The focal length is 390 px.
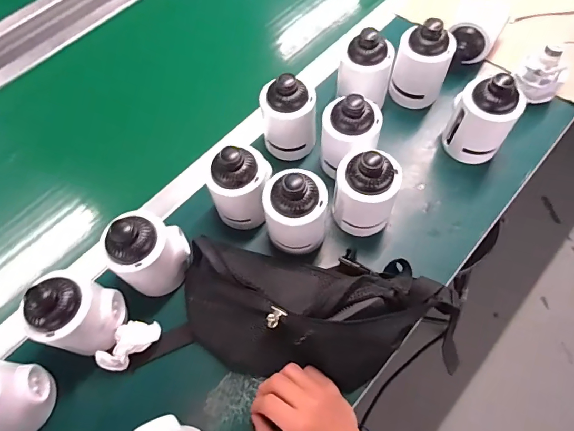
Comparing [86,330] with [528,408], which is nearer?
[86,330]

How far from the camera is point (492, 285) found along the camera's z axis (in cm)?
124.7

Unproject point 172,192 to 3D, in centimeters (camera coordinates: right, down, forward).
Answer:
(-17.2, -3.5, 58.4)

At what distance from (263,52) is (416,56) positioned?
636 millimetres

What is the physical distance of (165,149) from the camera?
1054 mm

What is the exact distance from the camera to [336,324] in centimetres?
41.1

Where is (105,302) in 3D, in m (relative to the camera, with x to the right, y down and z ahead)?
(-0.205, 0.097, 0.436)

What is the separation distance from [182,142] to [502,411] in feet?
4.06

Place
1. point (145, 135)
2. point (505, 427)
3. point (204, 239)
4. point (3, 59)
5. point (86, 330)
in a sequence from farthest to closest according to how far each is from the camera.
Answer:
point (505, 427) → point (145, 135) → point (3, 59) → point (204, 239) → point (86, 330)

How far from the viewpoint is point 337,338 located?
1.361 ft

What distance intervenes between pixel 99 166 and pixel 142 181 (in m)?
0.13

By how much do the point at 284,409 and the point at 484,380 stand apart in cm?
108.2

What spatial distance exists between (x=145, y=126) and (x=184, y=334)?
0.68 metres

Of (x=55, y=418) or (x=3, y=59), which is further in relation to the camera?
(x=3, y=59)

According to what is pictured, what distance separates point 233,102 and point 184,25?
0.24 m

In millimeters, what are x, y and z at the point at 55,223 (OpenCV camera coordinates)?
(-534, 18, 895)

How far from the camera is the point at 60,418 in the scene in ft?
1.43

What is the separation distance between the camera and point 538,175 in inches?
56.35

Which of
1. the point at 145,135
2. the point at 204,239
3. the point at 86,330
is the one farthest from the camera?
the point at 145,135

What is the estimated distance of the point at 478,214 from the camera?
54.4 cm

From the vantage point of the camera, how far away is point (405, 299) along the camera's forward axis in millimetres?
426

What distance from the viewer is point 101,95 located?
87.0 cm

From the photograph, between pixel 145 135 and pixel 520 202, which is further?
pixel 520 202
